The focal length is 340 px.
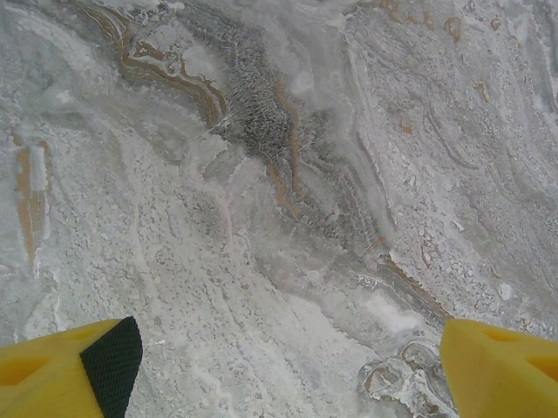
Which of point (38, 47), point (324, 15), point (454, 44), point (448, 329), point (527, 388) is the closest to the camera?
point (527, 388)

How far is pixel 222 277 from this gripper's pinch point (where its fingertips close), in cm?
8.1

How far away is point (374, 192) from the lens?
19.2 centimetres

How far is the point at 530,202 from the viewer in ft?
0.726

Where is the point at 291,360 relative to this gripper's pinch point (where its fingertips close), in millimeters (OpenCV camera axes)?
(3, 42, 82)

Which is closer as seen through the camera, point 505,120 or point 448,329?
point 448,329

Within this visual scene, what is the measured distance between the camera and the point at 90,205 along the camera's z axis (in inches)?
6.06

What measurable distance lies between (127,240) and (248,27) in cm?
12.4

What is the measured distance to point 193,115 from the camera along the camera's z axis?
0.551ft

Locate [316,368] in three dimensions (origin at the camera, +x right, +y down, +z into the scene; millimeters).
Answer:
(18, 83, 178)

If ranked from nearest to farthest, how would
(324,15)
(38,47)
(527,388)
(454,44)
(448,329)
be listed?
(527,388)
(448,329)
(38,47)
(324,15)
(454,44)

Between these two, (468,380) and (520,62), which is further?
(520,62)

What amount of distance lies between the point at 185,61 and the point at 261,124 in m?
0.048

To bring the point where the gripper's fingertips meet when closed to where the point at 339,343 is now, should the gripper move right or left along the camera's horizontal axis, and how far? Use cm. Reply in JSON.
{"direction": "right", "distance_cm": 2.9}

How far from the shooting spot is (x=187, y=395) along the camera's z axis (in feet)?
0.528

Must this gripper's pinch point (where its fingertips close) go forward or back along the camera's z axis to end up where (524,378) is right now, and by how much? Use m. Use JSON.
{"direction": "back", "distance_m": 0.032}

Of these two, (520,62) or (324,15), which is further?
(520,62)

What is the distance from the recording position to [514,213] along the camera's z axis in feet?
0.713

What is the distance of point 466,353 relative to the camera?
8.0cm

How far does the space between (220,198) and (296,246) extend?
0.046m

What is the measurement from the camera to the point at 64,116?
15.3cm

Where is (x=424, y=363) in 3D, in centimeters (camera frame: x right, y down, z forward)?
(8.1, 8.9, 19.5)

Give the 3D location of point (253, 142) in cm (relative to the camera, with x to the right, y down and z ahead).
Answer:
(-1.5, -3.4, 17.5)

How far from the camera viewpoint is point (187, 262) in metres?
0.164

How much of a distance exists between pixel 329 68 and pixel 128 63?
10.3cm

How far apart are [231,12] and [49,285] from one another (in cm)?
15.7

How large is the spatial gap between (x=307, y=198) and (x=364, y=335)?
0.081 m
